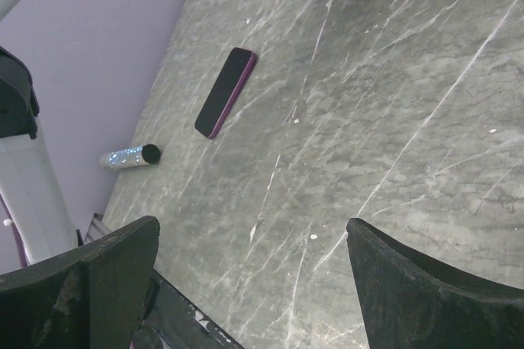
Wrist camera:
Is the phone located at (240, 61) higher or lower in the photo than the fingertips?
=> Higher.
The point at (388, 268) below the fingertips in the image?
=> Yes.
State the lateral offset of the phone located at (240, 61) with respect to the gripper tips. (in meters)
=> Left by 0.031 m.
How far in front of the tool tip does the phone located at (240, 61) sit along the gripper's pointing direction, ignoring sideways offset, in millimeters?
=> 382 mm.
